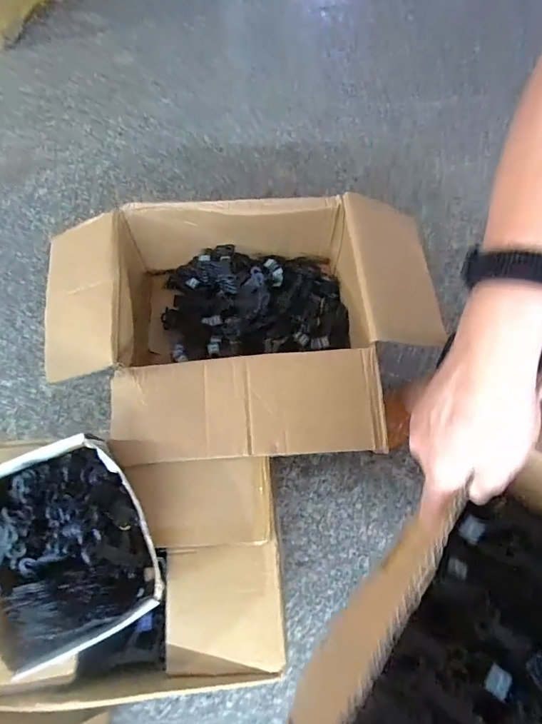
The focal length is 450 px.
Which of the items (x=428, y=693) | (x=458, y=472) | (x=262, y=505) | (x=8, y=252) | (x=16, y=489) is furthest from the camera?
(x=8, y=252)

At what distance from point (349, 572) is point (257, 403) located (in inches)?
14.80

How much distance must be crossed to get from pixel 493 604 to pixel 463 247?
827 mm

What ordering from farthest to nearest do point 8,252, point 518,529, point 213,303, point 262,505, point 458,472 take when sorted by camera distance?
point 8,252 → point 213,303 → point 262,505 → point 518,529 → point 458,472

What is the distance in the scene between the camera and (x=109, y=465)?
21.83 inches

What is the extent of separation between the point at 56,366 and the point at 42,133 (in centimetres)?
82.6

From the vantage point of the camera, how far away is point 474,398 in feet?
0.865

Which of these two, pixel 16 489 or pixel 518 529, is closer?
pixel 518 529

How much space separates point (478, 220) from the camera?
1.074m

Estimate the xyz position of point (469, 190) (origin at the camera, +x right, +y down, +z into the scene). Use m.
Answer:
(0.483, -0.416, 1.088)

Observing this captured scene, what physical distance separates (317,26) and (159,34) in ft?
1.618

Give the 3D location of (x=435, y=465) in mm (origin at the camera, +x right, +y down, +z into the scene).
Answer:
(101, 63, 274)

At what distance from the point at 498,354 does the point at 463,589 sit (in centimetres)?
29.6

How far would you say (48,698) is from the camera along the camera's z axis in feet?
1.780

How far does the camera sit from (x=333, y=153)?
3.757 ft

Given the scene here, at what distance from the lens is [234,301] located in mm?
879

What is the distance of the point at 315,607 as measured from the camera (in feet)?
2.513

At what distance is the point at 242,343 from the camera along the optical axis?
2.826 ft

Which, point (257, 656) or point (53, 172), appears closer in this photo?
point (257, 656)

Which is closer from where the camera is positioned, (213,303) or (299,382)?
(299,382)

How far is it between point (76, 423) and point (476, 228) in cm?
100.6

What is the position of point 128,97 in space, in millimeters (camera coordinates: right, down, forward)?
(-398, -736, 1246)

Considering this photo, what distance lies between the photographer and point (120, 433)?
2.096 ft
